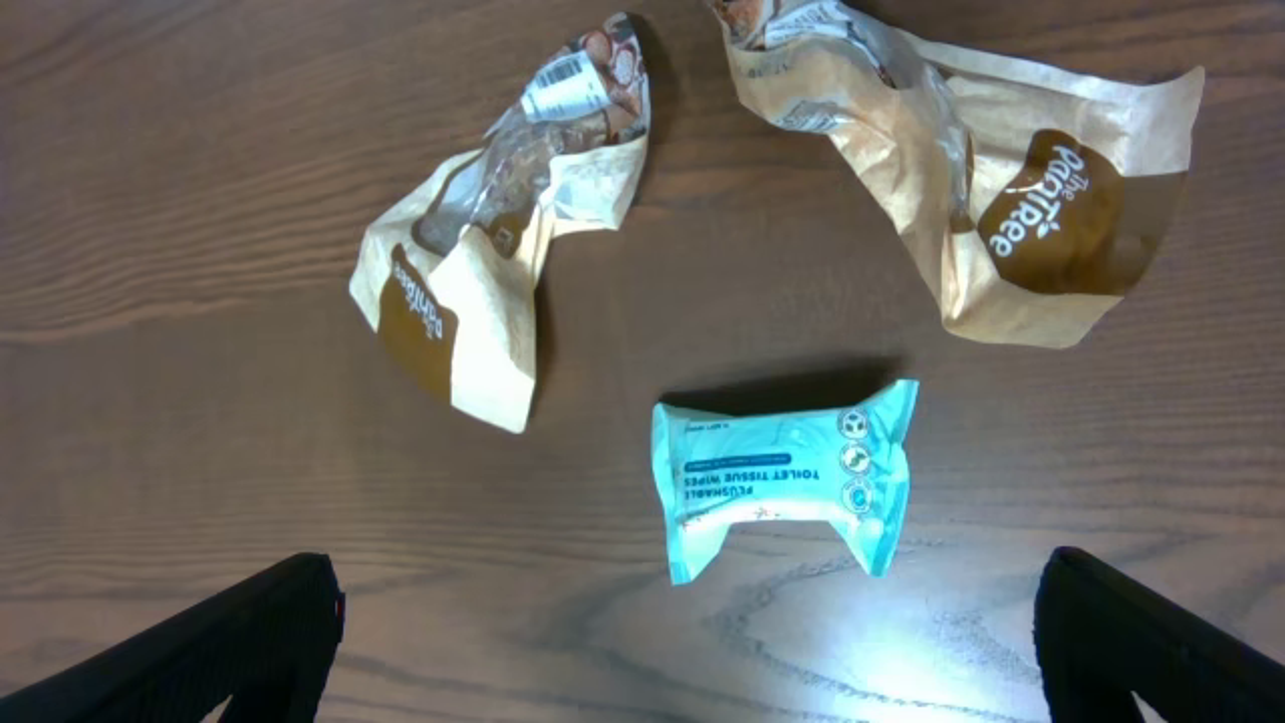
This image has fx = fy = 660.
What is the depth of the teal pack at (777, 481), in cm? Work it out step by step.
Real span: about 11.4 cm
Opposite edges: (656, 486), (911, 476)
Span in the image = sqrt((911 - 656)^2 + (486 - 476)^2) = 255 px
Depth = focal length * real span / span in the image = 660 * 11.4 / 255 = 29.5 cm
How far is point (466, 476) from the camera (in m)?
0.378
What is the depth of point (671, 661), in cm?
34.3
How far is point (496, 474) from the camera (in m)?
0.372
